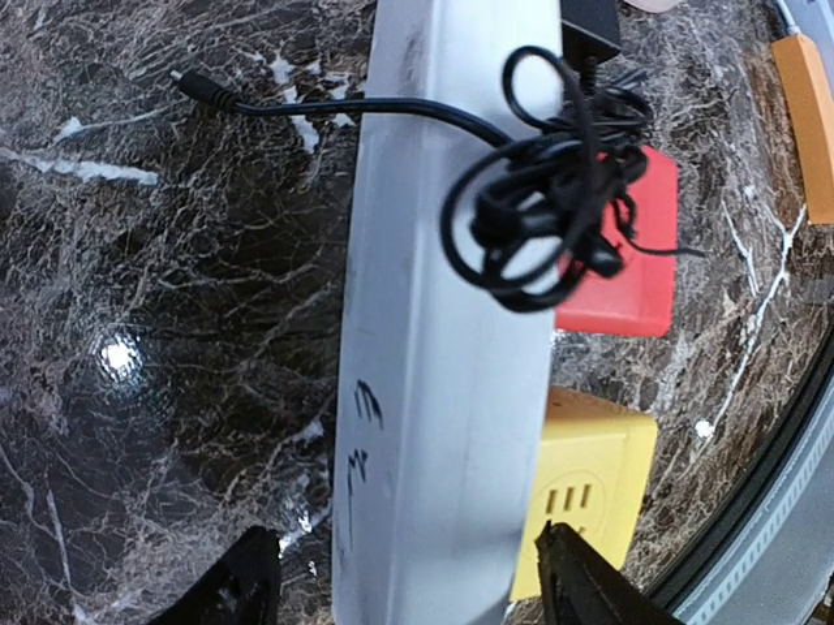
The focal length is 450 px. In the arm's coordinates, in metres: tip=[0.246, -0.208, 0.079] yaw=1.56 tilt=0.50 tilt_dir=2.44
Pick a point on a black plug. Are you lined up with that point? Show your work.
Black plug: pixel (589, 20)
Where the gripper would land: (416, 550)
Offset right in the image ≈ 0.070 m
Offset up in the image ≈ 0.152 m
Image right, in the arm's axes = (cos(yaw), sin(yaw)) = (cos(1.56), sin(1.56)) = (0.011, 1.000)
Image up, in the arm's axes = (-sin(yaw), cos(yaw)) = (-1.000, 0.011)
Move = offset right × image right + offset up × image up = 0.070 × (0.011, 1.000) + 0.152 × (-1.000, 0.011) = (-0.151, 0.072) m
Target = tip + move = (0.246, -0.208) + (-0.151, 0.072) = (0.095, -0.136) m
Distance to move = √((-0.151)² + 0.072²) = 0.167 m
Lined up (within 0.02 m)? 0.167 ≥ 0.02, so no
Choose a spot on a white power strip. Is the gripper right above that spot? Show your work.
White power strip: pixel (443, 326)
Where the gripper would land: (416, 550)
Offset right in the image ≈ 0.000 m
Offset up in the image ≈ 0.053 m
Image right, in the arm's axes = (cos(yaw), sin(yaw)) = (cos(1.56), sin(1.56)) = (0.011, 1.000)
Image up, in the arm's axes = (-sin(yaw), cos(yaw)) = (-1.000, 0.011)
Move = offset right × image right + offset up × image up = 0.000 × (0.011, 1.000) + 0.053 × (-1.000, 0.011) = (-0.053, 0.001) m
Target = tip + move = (0.246, -0.208) + (-0.053, 0.001) = (0.193, -0.207) m
Distance to move = √((-0.053)² + 0.001²) = 0.053 m
Lined up (within 0.02 m)? 0.053 ≥ 0.02, so no
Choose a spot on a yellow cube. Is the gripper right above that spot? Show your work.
Yellow cube: pixel (587, 488)
Where the gripper would land: (416, 550)
Offset right in the image ≈ 0.053 m
Offset up in the image ≈ 0.003 m
Image right, in the arm's axes = (cos(yaw), sin(yaw)) = (cos(1.56), sin(1.56)) = (0.011, 1.000)
Image up, in the arm's axes = (-sin(yaw), cos(yaw)) = (-1.000, 0.011)
Move = offset right × image right + offset up × image up = 0.053 × (0.011, 1.000) + 0.003 × (-1.000, 0.011) = (-0.002, 0.053) m
Target = tip + move = (0.246, -0.208) + (-0.002, 0.053) = (0.244, -0.155) m
Distance to move = √((-0.002)² + 0.053²) = 0.053 m
Lined up (within 0.02 m)? 0.053 ≥ 0.02, so no
